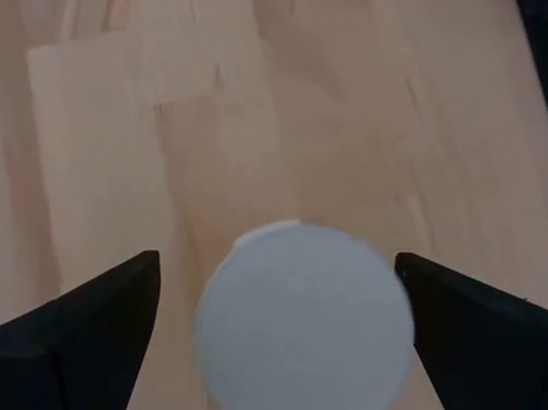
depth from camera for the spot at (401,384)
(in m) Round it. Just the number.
0.08
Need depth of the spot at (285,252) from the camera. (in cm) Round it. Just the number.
8
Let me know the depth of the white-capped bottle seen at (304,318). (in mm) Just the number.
82
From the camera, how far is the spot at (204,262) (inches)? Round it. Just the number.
6
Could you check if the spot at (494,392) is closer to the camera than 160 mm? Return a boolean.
true
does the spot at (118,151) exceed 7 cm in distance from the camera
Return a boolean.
true
